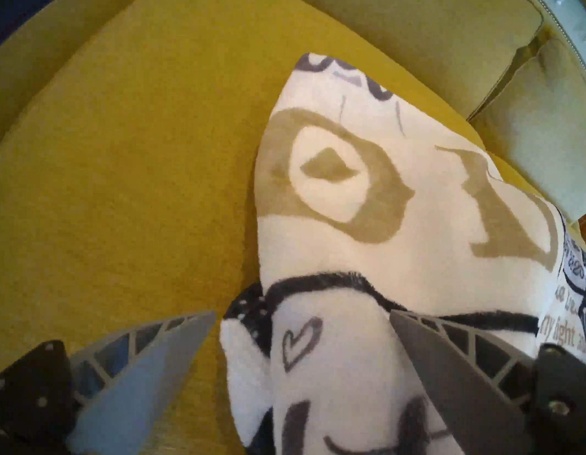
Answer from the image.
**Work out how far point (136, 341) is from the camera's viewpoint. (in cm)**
Maybe 7.9 cm.

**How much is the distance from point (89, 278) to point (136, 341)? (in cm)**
roughly 9.8 cm

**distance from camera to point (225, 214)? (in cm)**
19.3 cm, roughly.

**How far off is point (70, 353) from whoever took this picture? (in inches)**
Roughly 5.0 in from the viewpoint.

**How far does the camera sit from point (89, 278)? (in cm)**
14.6 cm or so.

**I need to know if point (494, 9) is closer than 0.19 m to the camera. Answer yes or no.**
no

